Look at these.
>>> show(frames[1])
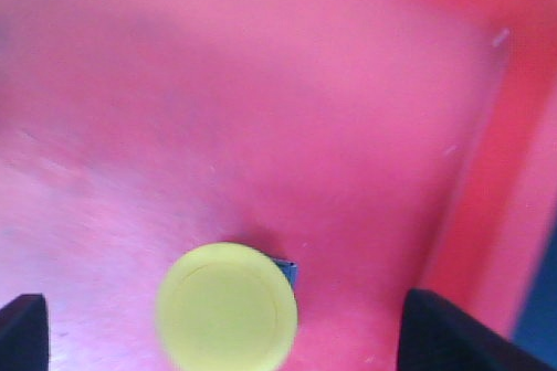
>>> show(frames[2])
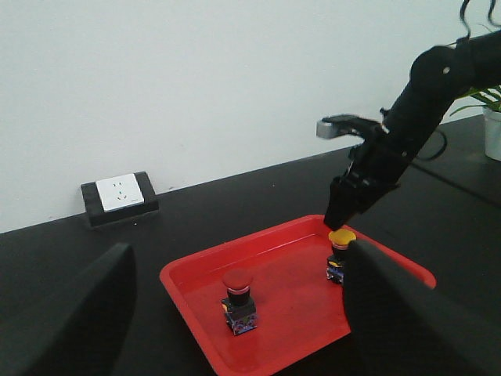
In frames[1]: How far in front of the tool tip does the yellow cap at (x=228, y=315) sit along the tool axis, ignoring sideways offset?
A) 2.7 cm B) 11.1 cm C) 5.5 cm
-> A
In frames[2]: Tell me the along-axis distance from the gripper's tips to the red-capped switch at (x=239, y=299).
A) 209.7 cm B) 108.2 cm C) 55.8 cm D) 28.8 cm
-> D
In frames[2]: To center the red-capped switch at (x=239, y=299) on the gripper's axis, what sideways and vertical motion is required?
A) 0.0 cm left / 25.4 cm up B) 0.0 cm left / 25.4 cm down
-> B
